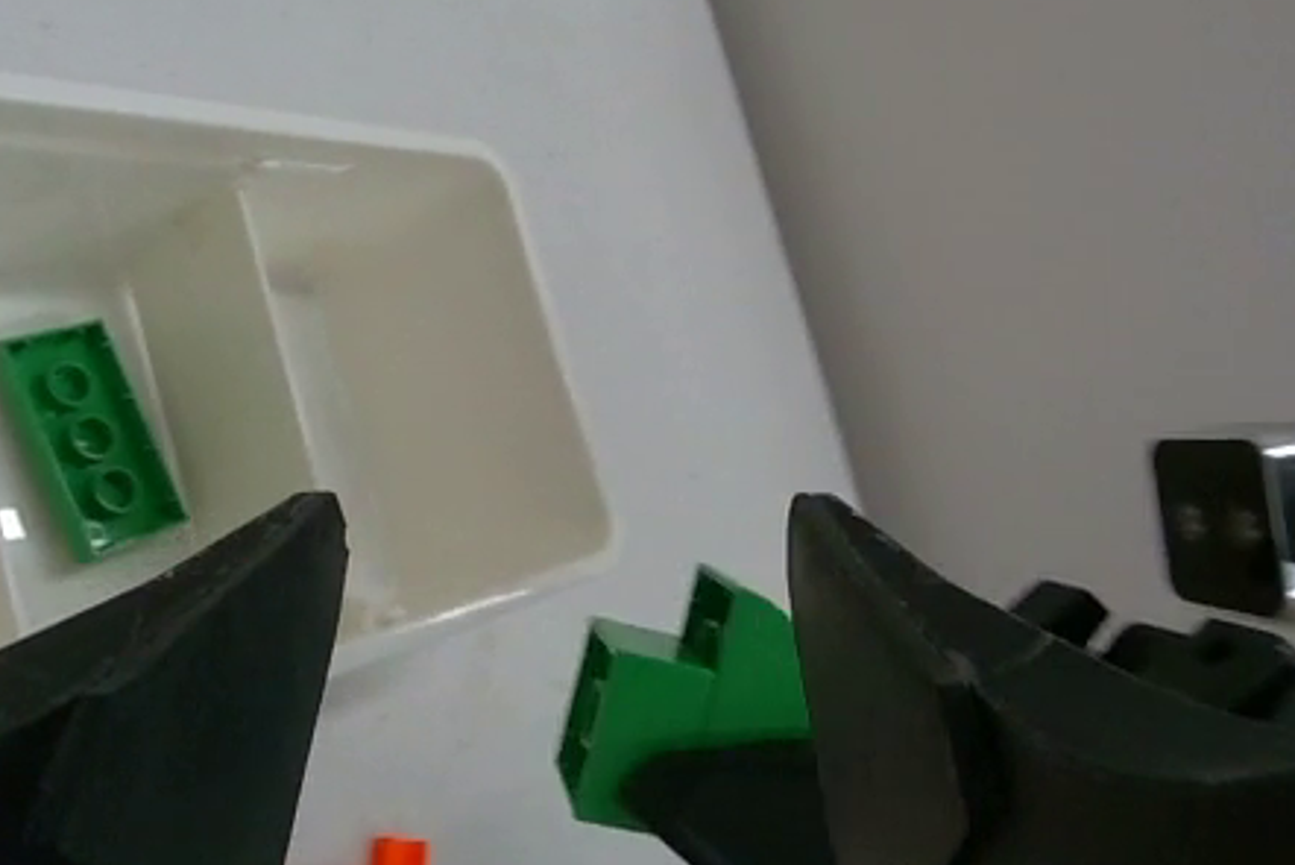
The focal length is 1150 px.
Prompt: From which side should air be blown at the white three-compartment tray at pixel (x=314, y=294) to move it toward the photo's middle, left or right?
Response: left

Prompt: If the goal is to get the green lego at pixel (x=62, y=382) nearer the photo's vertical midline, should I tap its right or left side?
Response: left

